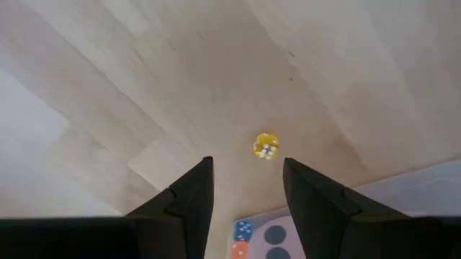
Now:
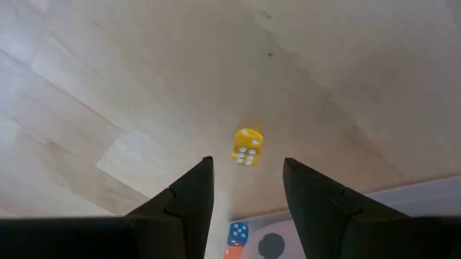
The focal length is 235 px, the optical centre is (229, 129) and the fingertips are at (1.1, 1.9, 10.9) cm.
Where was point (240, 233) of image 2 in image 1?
[246, 229]
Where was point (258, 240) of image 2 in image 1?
[266, 232]
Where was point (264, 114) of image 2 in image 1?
[280, 121]
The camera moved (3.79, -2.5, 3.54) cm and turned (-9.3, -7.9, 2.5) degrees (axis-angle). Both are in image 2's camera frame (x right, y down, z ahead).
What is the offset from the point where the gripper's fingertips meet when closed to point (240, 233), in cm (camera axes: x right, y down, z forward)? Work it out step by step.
Same point in image 1: (246, 229)
Lens distortion: small
Corrected for the turn = (246, 229) rotated by (9.3, 7.9, -2.5) degrees = (281, 187)
Shift in y = 187 − 233 = -46 px
Pixels from centre = 187 − 129 = 58 px
Depth = (focal length × move down − pixels from centre × move ahead) ÷ shift = (235 × (-2.5) − 58 × 3.54) ÷ (-46) = (-587.5 − 205.32) ÷ (-46) = -792.82 ÷ (-46) = 17.2 cm
Right of the camera = (x − centre x) × depth ÷ focal length = (240 − 229) × 17.2 ÷ 235 = 0.8 cm
Down from the camera = (y − centre y) × depth ÷ focal length = (233 − 129) × 17.2 ÷ 235 = 7.6 cm
From the fingertips = (right, down, depth) − fingertips = (0.8, 7.6, 17.2) − (1.1, 1.9, 10.9) = (-0.3, 5.7, 6.3) cm
Would closing now pinch that exact spot? no
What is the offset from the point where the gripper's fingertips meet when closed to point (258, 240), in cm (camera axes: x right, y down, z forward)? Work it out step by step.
Same point in image 1: (266, 232)
Lens distortion: small
Corrected for the turn = (266, 232) rotated by (9.3, 7.9, -2.5) degrees = (301, 189)
Shift in y = 189 − 240 = -51 px
Pixels from centre = 189 − 129 = 60 px
Depth = (focal length × move down − pixels from centre × move ahead) ÷ shift = (235 × (-2.5) − 60 × 3.54) ÷ (-51) = (-587.5 − 212.4) ÷ (-51) = -799.9 ÷ (-51) = 15.7 cm
Right of the camera = (x − centre x) × depth ÷ focal length = (258 − 229) × 15.7 ÷ 235 = 1.9 cm
Down from the camera = (y − centre y) × depth ÷ focal length = (240 − 129) × 15.7 ÷ 235 = 7.4 cm
From the fingertips = (right, down, depth) − fingertips = (1.9, 7.4, 15.7) − (1.1, 1.9, 10.9) = (0.8, 5.5, 4.8) cm
Would closing now pinch that exact spot? no
